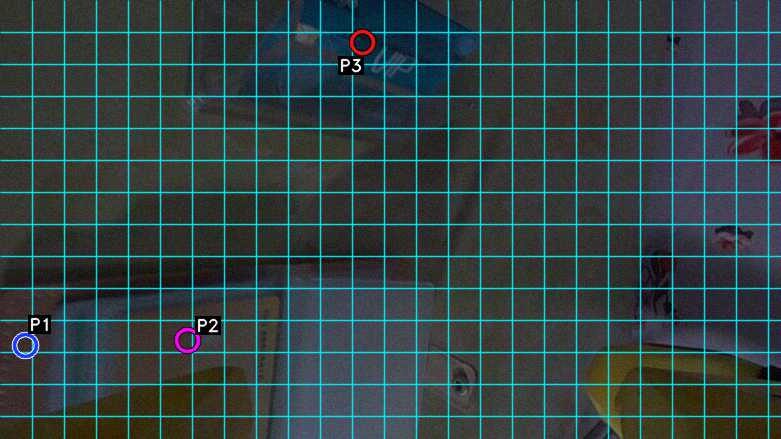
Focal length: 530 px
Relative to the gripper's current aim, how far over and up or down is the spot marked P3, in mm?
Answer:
Translate 26 millimetres to the left and 30 millimetres up.
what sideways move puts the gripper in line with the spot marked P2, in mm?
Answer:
About 76 millimetres to the left.
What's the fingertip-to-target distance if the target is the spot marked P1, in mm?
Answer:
Estimated at 111 millimetres.
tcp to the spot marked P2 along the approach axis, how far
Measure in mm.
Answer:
Around 49 millimetres forward.
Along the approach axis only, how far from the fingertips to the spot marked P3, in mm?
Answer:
Roughly 116 millimetres ahead of the tips.
